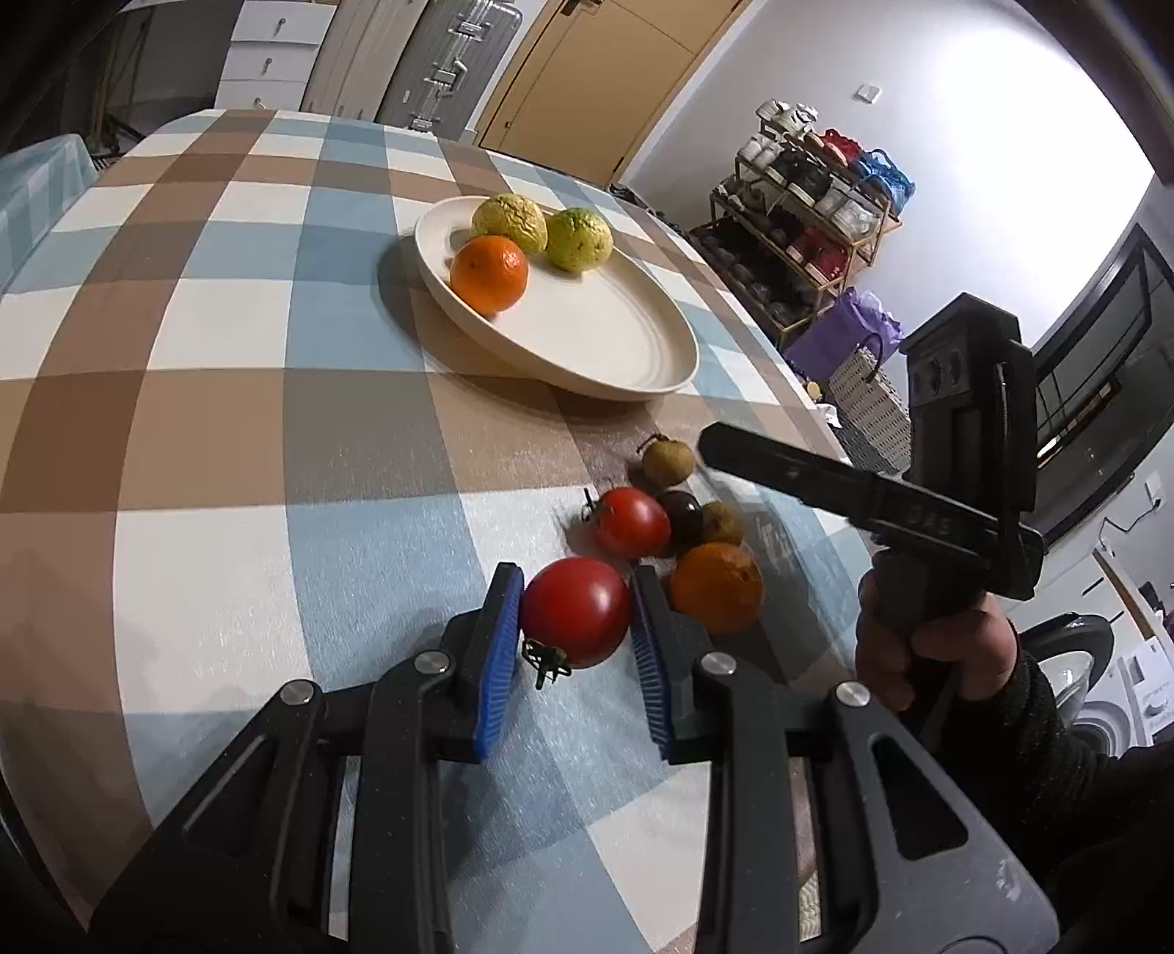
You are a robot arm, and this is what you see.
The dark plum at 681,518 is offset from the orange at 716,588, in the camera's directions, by 0.3 inches left, 1.0 inches up and 1.2 inches forward.
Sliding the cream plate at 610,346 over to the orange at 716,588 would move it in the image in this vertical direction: down.
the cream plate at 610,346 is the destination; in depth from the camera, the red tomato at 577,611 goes farther
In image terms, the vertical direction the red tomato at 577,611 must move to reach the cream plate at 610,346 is up.
